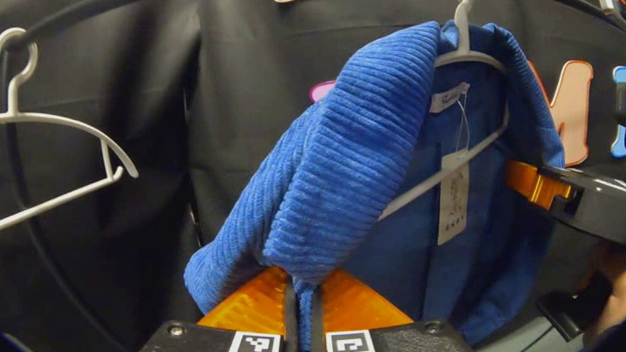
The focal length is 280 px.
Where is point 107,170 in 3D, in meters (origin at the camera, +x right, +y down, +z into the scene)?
(-0.252, 0.004, 0.268)

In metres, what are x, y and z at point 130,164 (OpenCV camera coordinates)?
(-0.246, -0.008, 0.310)

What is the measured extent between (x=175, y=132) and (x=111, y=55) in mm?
255

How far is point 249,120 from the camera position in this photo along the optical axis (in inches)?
23.46

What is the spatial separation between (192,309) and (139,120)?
0.598m

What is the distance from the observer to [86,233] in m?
0.365

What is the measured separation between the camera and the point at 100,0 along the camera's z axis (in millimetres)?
101

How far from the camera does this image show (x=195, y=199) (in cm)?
65.8

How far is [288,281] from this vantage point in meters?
0.118

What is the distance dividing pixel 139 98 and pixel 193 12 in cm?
30.1

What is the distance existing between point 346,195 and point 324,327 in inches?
2.22

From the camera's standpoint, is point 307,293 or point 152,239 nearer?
point 307,293

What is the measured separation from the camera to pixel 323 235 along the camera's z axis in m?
0.098

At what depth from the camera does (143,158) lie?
0.493 meters

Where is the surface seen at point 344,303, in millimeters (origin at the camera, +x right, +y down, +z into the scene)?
(13, 61, 101)

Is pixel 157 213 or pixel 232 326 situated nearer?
pixel 232 326

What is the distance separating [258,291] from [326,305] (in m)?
0.030

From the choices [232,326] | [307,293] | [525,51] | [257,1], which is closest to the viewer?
[232,326]

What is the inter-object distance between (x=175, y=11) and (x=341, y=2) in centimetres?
41.2

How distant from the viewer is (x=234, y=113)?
593 mm

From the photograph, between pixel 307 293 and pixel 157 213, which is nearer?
pixel 307 293

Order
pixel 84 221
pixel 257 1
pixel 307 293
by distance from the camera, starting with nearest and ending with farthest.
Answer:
pixel 307 293, pixel 84 221, pixel 257 1

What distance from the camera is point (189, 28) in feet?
1.698
